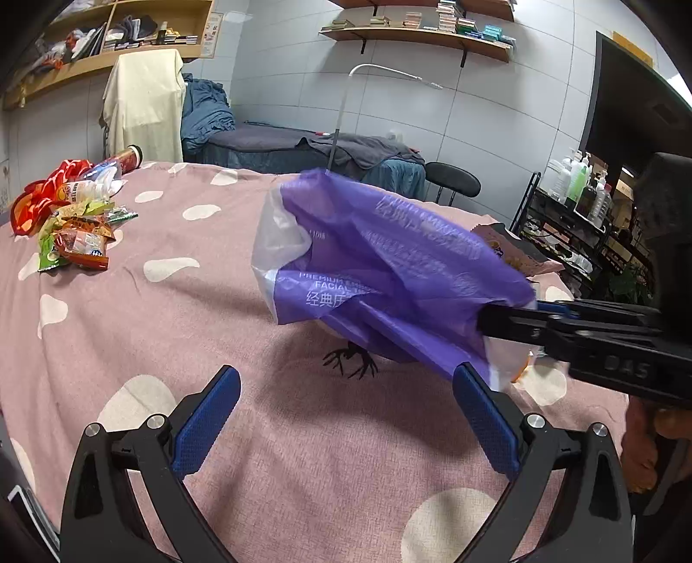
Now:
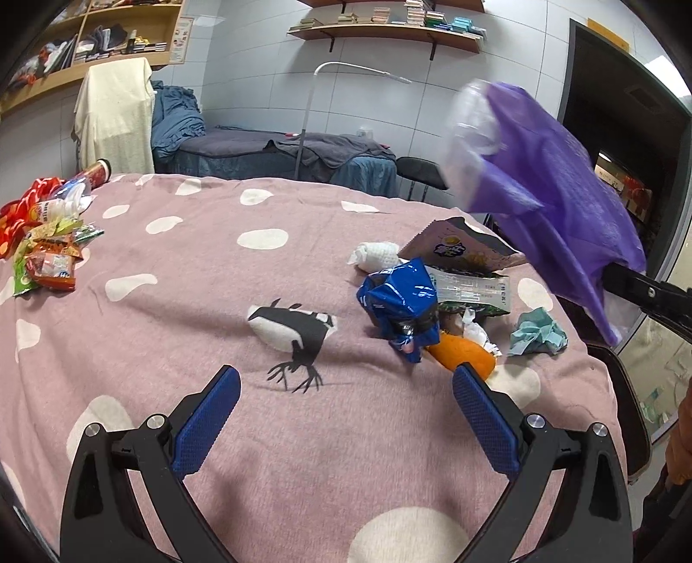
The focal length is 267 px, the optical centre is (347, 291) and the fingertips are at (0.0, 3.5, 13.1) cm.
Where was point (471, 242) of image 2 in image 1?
[509, 247]
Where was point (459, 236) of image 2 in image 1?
[499, 241]
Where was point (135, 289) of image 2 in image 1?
[177, 272]
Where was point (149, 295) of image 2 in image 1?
[195, 278]
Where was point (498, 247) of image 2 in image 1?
[532, 253]
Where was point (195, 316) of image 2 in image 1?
[248, 300]
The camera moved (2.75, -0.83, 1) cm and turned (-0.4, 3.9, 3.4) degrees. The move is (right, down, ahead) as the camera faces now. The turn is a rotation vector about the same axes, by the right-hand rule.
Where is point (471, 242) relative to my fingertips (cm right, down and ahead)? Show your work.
Match in image 1: (509, 247)
Lens distortion: too large to triangulate
Estimated depth: about 24.4 cm
Right of the camera: about 12.4 cm
Down from the camera: about -4.9 cm
From the fingertips = (right, down, depth) - fingertips = (12.4, -4.9, 24.4) - (0.0, 3.5, 13.1) = (12.4, -8.4, 11.3) cm
Would the fingertips close on that exact spot? no
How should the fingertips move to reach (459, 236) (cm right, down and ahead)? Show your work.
Match in image 1: (499, 241)
Lens distortion: too large to triangulate
Estimated depth: about 24.2 cm
Right of the camera: about 11.1 cm
Down from the camera: about -5.4 cm
From the fingertips = (right, down, depth) - fingertips = (11.1, -5.4, 24.2) - (0.0, 3.5, 13.1) = (11.1, -8.9, 11.1) cm
Would the fingertips close on that exact spot? no
